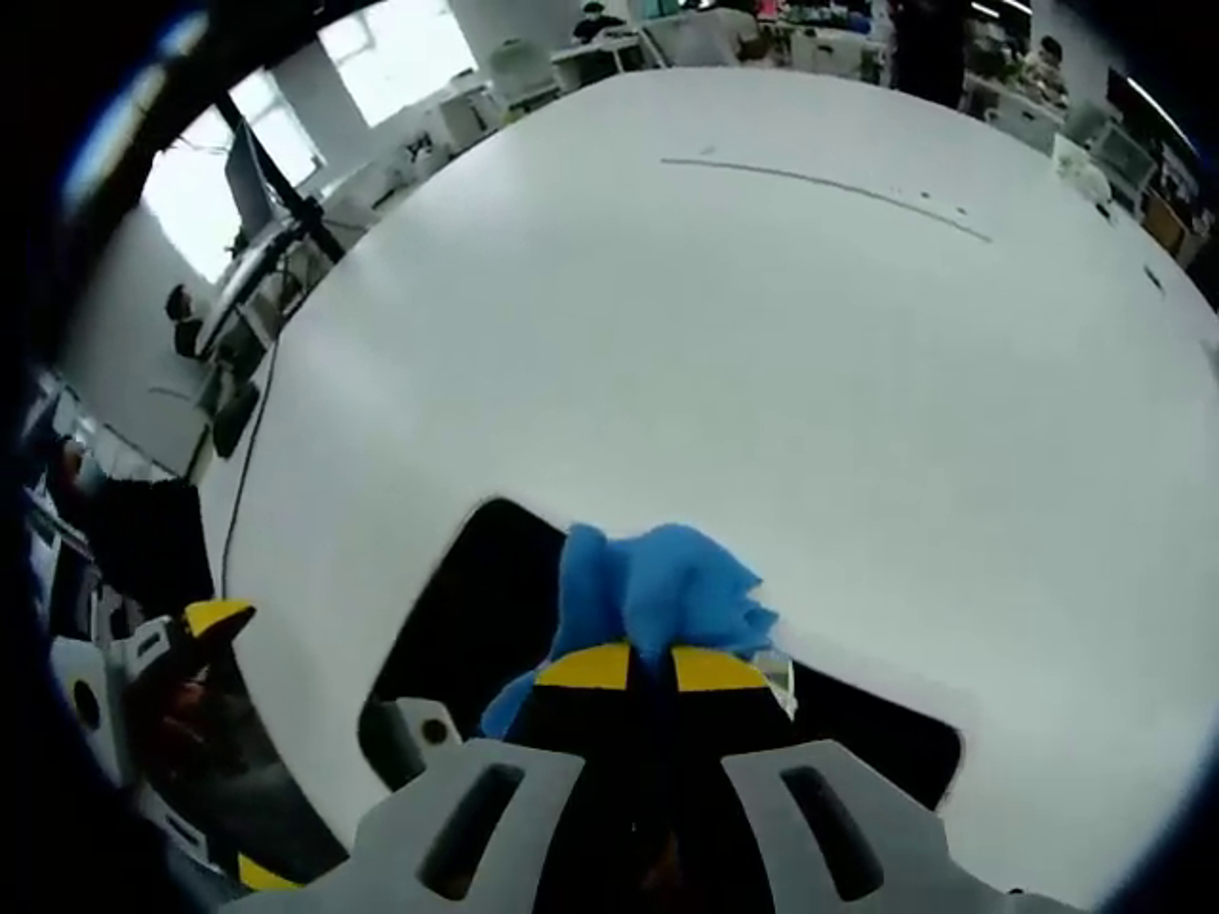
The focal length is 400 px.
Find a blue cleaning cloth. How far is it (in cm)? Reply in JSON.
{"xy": [661, 589], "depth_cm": 11.0}
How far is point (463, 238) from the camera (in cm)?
30.8
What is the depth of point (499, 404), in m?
0.200
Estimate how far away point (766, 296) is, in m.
0.192
